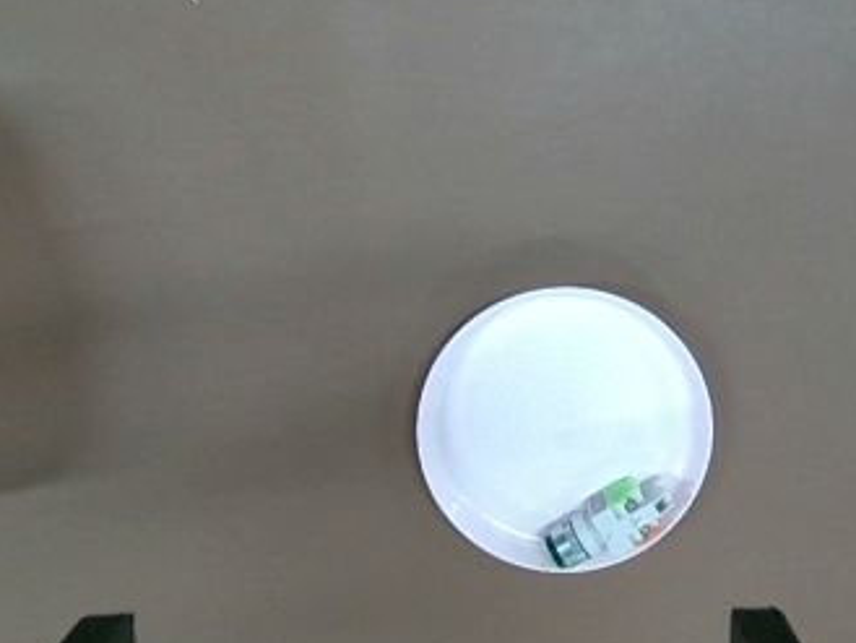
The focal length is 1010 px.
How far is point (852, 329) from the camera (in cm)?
63.5
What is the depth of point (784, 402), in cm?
64.3
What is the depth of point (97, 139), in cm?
62.4
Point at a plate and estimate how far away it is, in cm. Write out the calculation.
Position in the image: (560, 391)
Edges: (417, 429), (711, 429)
Span in the image = 711 - 417 = 294 px
Real span ≈ 18.5 cm
Depth = focal length · real span / span in the image = 1010 · 18.5 / 294 = 63.6 cm
